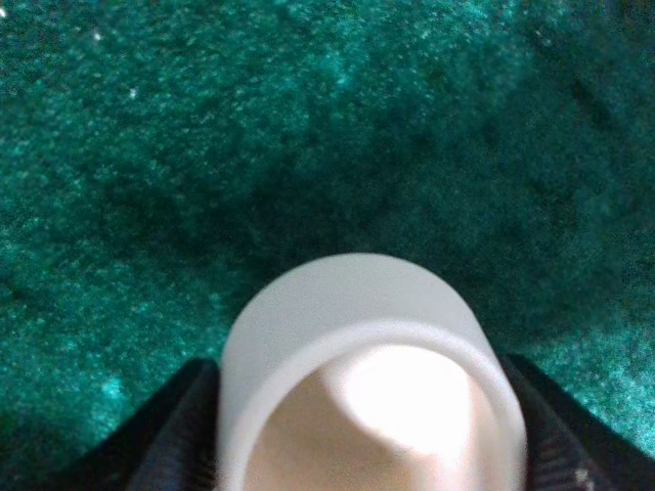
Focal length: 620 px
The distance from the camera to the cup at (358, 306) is 94mm.
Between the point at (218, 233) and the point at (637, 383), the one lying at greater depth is the point at (637, 383).
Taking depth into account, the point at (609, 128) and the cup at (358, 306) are 66mm apart.
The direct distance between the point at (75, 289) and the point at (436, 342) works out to 76mm.
